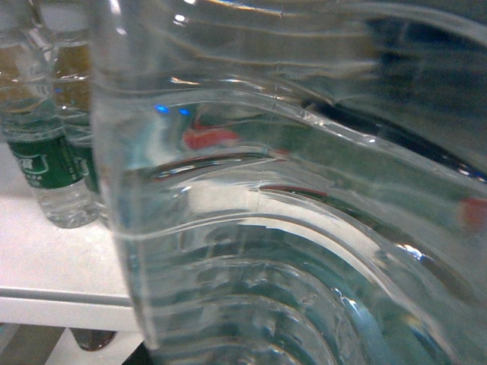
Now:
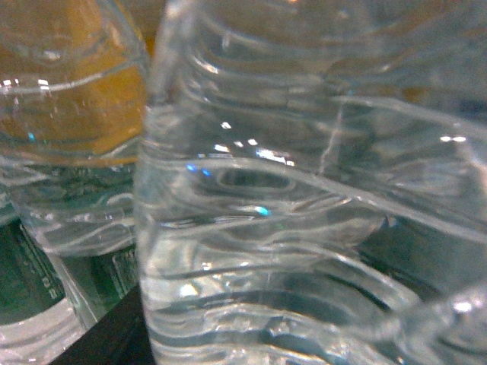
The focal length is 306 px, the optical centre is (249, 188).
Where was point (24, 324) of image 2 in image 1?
[61, 189]
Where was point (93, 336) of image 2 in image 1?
on the gripper
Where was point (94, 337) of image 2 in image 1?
on the gripper
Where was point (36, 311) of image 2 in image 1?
[66, 183]
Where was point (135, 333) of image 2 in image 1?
on the gripper
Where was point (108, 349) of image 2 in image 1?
on the gripper
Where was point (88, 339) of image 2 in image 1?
on the gripper
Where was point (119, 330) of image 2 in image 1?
on the gripper
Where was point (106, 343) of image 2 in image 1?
on the gripper
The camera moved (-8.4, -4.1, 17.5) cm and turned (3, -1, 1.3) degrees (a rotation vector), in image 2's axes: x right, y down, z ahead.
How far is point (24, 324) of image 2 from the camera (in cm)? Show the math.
In image 1: (61, 189)
Lens distortion: small
Corrected for the turn = (61, 189) rotated by (-3, 1, -1.3) degrees = (68, 209)
Disparity in y = 209 - 324 = -115 px
Pixels from centre = 209 - 188 = 21 px
Depth = (focal length * move down - pixels from centre * move ahead) / disparity = (306 * (-4.1) - 21 * 17.5) / (-115) = (-1254.6 - 367.5) / (-115) = -1622.1 / (-115) = 14.1 cm
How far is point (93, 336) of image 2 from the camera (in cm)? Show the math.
In image 1: it moves with the camera, so can't triangulate
Depth: about 6.6 cm
